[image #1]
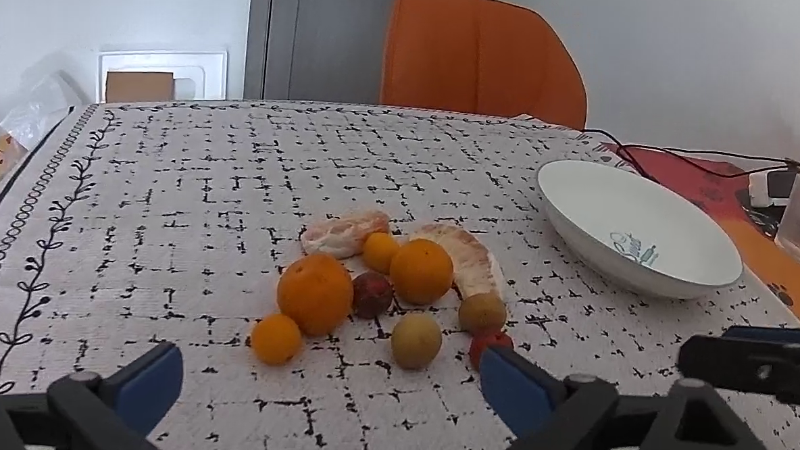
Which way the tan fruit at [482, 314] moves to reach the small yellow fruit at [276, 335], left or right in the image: left.
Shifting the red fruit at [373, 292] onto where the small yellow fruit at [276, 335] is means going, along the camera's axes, 4.9 centimeters to the left, 1.6 centimeters down and 3.6 centimeters back.
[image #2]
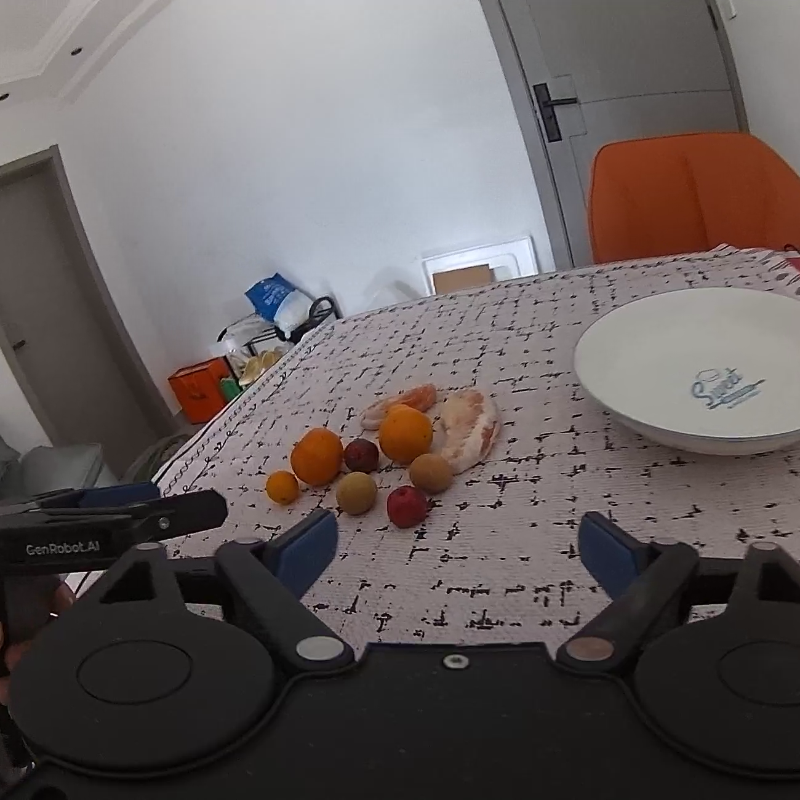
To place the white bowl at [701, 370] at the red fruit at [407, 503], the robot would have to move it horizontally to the left in the image.
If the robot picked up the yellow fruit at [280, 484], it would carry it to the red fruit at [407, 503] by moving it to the right in the frame.
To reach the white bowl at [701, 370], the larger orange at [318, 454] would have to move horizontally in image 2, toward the right.
